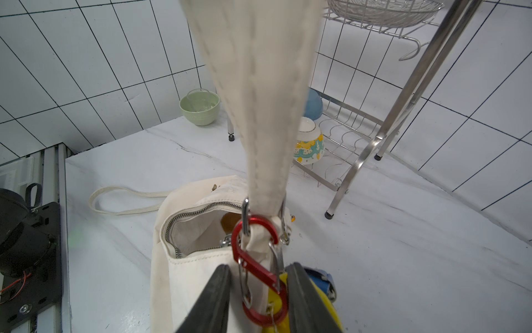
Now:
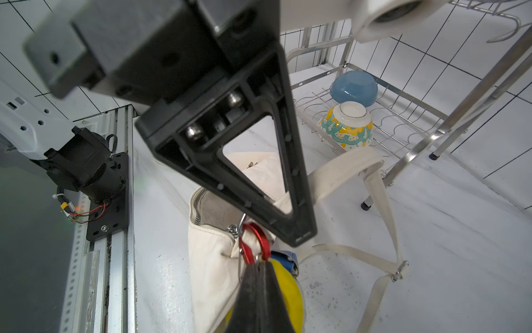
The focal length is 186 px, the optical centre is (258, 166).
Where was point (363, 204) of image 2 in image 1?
[326, 213]
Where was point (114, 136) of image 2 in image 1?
[37, 184]
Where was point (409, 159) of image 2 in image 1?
[358, 166]
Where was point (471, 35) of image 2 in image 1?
[386, 53]
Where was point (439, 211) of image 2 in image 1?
[391, 207]
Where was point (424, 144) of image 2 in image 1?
[368, 150]
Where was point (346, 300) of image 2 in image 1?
hidden
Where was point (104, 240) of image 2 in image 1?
[25, 324]
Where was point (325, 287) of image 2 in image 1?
hidden
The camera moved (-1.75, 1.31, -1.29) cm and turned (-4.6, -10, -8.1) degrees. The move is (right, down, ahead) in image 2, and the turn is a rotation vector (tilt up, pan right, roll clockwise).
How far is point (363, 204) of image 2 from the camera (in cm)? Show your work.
In image 1: (326, 213)
Lens distortion: small
Corrected for the turn = (326, 213) rotated by (4.6, 10, 8.1) degrees = (357, 212)
Parallax in y = 212 − 204 = 8 px, too small to triangulate
Depth by eye ≈ 36.5 cm
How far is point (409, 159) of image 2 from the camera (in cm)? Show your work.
In image 1: (358, 166)
Lens distortion: small
Corrected for the turn = (358, 166) rotated by (4.6, 10, 8.1) degrees = (405, 168)
Parallax in y = 168 − 159 = 9 px, too small to triangulate
Depth by eye ≈ 26.8 cm
